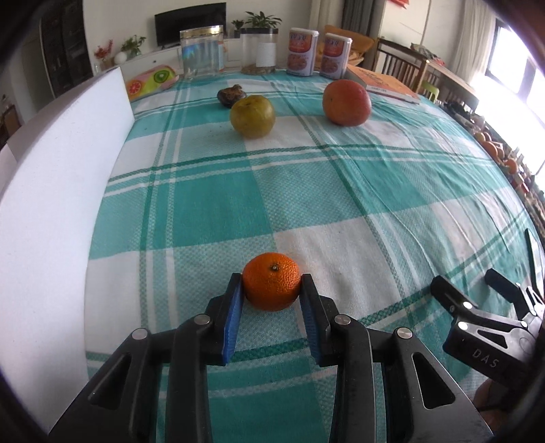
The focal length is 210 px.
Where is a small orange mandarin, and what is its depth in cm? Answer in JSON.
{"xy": [271, 280], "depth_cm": 10.4}
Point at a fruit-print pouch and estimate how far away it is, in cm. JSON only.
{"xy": [151, 77], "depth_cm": 29.8}
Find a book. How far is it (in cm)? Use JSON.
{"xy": [385, 83], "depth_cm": 39.1}
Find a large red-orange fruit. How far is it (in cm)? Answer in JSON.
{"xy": [347, 102], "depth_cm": 21.6}
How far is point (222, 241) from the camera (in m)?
0.148
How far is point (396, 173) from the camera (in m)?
0.208
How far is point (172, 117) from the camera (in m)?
0.254
